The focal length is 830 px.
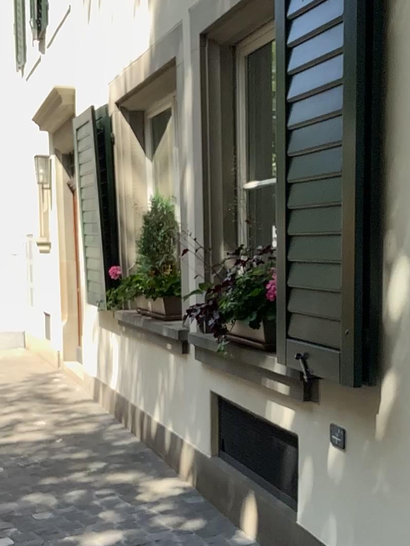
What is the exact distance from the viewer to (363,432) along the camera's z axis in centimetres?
275

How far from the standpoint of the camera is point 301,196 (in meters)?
2.90

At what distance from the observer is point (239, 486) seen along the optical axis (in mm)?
4043

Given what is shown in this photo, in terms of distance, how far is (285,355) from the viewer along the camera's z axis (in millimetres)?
3268

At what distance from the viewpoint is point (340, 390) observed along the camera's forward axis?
9.36 ft

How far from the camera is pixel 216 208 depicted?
174 inches

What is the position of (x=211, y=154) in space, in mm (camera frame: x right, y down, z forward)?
(40, -620, 4393)

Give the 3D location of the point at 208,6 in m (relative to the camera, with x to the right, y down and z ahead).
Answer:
(0.02, -1.29, 4.14)

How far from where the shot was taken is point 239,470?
13.3 ft

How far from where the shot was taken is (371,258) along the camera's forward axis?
2662mm

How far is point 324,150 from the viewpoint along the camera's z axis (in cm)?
282
